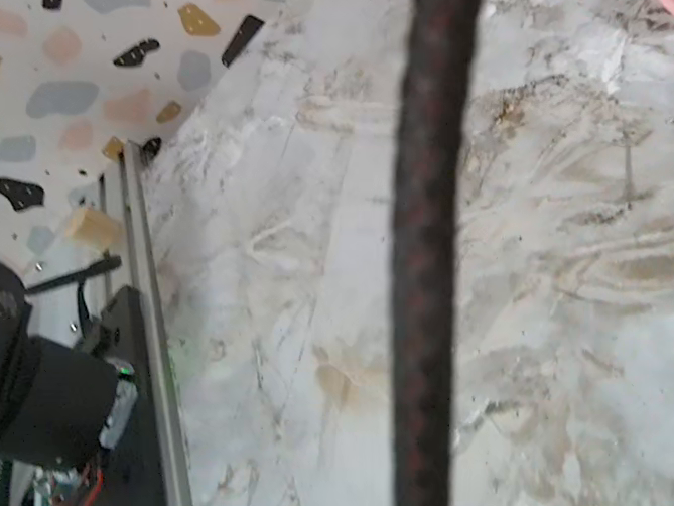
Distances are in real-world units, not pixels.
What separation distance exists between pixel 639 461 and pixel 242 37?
1.869 ft

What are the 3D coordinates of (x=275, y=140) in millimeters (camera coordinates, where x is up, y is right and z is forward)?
(76, -40, 486)

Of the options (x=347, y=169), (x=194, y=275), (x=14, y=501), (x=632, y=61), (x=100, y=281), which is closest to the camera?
(x=632, y=61)

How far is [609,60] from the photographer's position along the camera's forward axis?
0.949 ft

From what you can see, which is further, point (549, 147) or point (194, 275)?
point (194, 275)

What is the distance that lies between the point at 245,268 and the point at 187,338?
55 millimetres

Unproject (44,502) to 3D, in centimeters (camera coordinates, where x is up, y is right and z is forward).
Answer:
(-14.5, -18.0, 49.0)

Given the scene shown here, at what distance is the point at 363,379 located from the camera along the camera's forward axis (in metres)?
0.322

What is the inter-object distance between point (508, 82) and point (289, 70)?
23.0 cm

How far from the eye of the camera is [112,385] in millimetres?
443

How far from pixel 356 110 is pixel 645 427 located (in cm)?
26.7

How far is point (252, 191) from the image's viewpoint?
47.8 cm

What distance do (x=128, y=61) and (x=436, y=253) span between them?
0.666 metres

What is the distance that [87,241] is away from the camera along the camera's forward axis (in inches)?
23.89

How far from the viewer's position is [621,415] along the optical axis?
0.734ft

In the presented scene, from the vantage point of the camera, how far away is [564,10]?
1.063 feet

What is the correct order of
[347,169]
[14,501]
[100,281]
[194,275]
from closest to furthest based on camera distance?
1. [347,169]
2. [194,275]
3. [14,501]
4. [100,281]

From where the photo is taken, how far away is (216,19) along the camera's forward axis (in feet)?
2.183

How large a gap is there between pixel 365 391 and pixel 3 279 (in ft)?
0.694

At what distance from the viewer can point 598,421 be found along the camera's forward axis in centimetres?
22.8

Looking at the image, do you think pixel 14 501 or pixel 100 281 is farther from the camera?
pixel 100 281

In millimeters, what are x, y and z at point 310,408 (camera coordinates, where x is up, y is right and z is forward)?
(-67, -9, 340)

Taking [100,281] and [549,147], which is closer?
[549,147]
